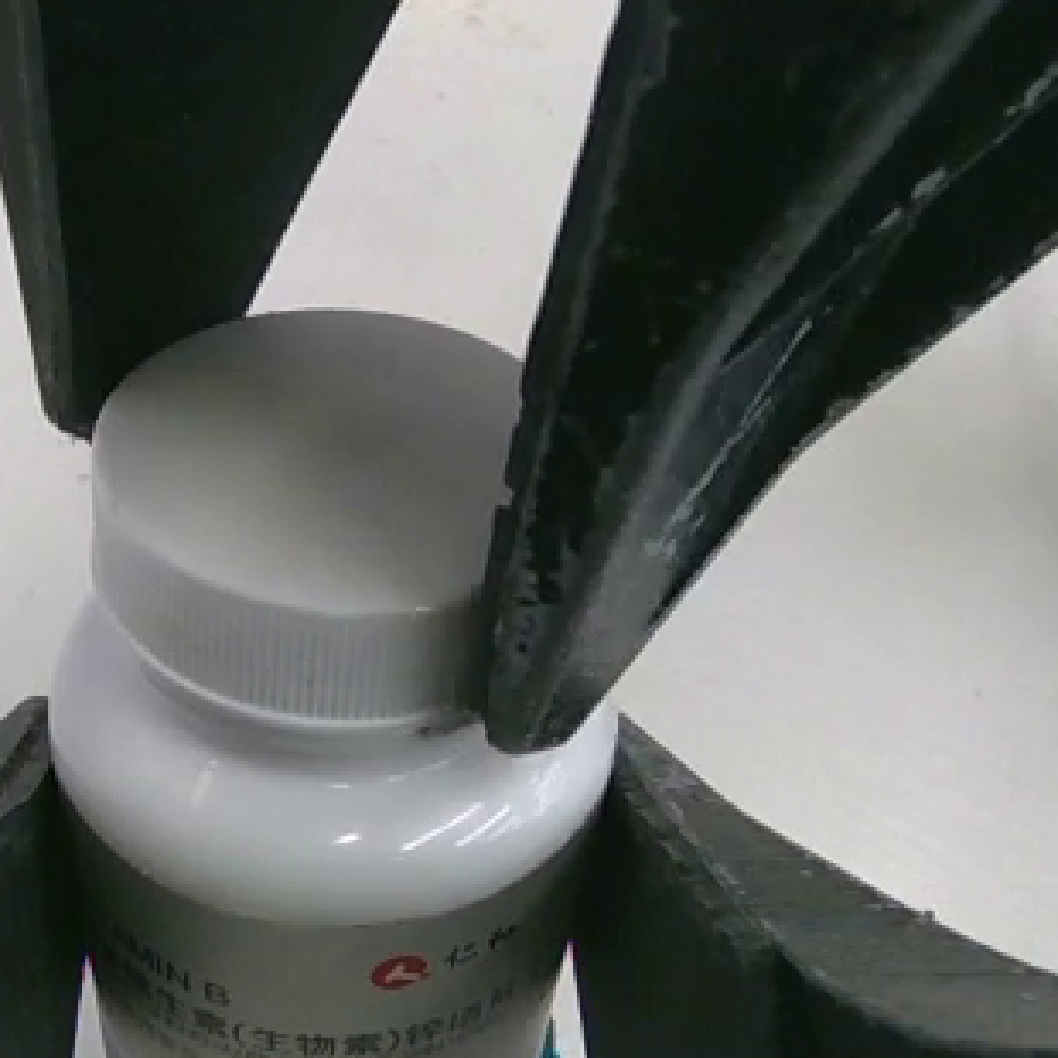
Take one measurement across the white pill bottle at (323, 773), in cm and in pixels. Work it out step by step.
Real size ≈ 4.7 cm
Edge pixels: (71, 817), (612, 723)
Apparent size = √((612 − 71)² + (817 − 723)²) = 549 px
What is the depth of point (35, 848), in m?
0.112
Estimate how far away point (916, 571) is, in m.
0.367
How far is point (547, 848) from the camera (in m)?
0.108
